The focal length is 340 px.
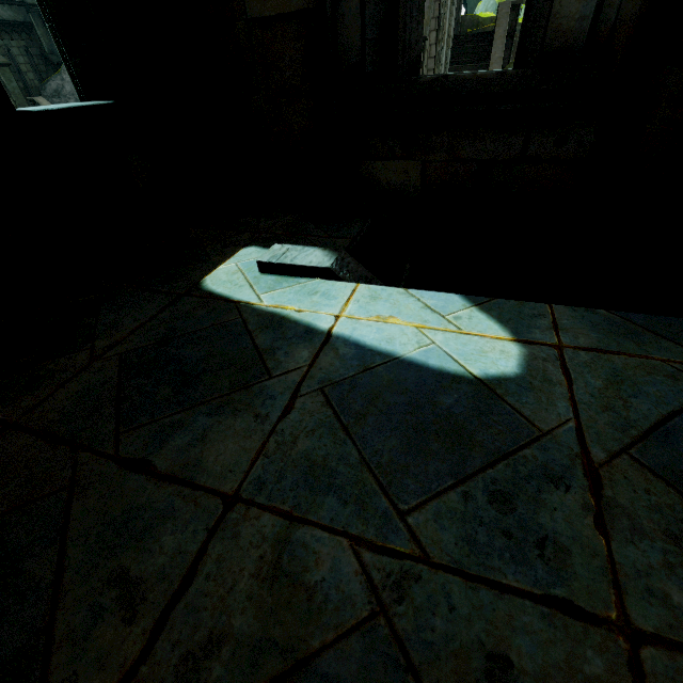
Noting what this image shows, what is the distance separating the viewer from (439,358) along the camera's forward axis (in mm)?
1373

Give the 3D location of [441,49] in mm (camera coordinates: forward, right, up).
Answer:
(11164, 3262, 9542)

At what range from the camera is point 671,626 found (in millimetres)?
694

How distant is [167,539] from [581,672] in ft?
3.11

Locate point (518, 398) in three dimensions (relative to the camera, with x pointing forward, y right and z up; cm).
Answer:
(118, 61, -20)

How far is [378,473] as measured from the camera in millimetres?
999

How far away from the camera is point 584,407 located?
1138 millimetres

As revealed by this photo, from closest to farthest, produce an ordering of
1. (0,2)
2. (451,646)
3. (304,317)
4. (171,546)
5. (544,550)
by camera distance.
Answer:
(451,646), (544,550), (171,546), (304,317), (0,2)

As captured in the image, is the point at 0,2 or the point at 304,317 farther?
the point at 0,2

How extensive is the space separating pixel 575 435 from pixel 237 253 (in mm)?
2116

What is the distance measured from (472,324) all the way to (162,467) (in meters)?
1.32

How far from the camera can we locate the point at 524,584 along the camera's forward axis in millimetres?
766

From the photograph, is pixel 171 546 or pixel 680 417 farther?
pixel 680 417

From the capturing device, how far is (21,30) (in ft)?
51.7

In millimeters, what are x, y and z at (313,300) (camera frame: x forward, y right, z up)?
(1784, -148, 215)

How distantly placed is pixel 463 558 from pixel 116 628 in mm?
795

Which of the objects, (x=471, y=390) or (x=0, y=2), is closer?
(x=471, y=390)

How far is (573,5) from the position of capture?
1.89 m

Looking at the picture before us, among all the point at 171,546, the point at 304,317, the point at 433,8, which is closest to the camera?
the point at 171,546

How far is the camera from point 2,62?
583 inches

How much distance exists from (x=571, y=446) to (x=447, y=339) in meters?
0.59

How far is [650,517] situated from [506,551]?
0.39 metres

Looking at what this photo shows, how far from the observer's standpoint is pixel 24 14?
15.6 metres
